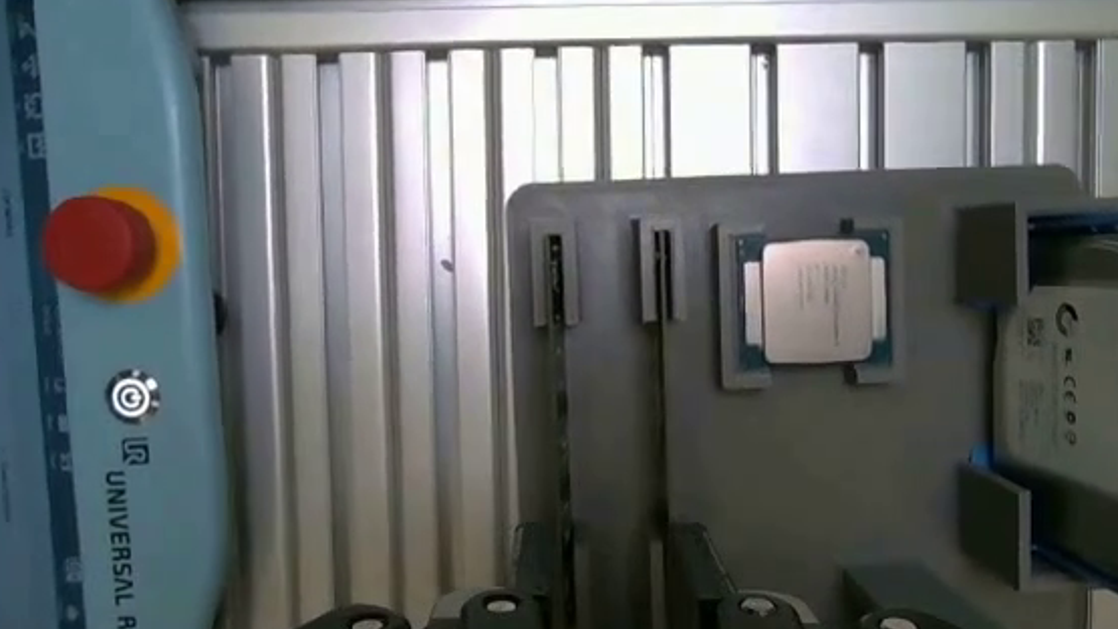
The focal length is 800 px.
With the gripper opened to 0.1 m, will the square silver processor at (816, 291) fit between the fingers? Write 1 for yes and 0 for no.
1
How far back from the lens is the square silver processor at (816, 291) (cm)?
27.4 cm.
